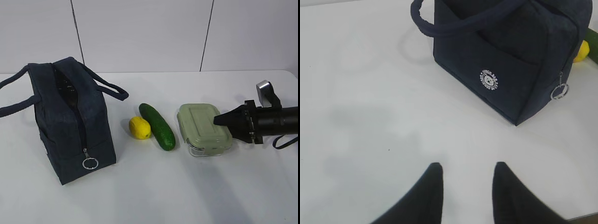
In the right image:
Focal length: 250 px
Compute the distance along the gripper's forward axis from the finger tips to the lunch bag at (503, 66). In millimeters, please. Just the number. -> 235
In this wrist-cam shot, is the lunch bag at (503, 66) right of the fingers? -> Yes
